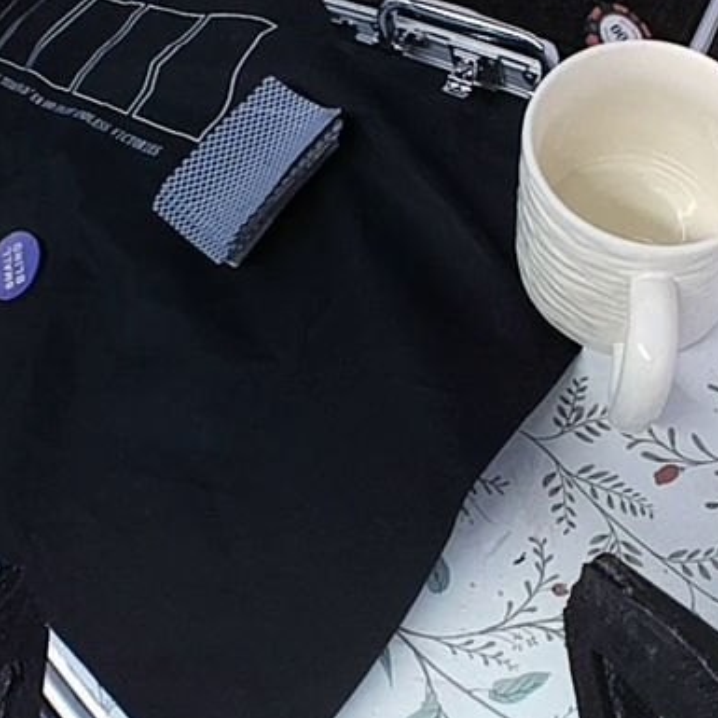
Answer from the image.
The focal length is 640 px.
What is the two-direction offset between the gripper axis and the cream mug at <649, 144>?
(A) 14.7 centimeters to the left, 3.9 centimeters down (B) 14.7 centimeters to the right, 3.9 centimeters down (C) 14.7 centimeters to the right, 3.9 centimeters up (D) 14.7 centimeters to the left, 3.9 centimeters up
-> C
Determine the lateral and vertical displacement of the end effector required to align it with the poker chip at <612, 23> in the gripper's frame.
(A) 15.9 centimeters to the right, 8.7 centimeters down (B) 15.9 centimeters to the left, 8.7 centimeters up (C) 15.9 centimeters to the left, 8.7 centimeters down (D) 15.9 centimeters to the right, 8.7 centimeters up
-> D
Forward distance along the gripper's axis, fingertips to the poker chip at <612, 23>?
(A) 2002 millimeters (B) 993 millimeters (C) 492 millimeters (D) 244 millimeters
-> D
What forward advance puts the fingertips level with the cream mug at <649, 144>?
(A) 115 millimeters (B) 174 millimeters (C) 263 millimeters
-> B
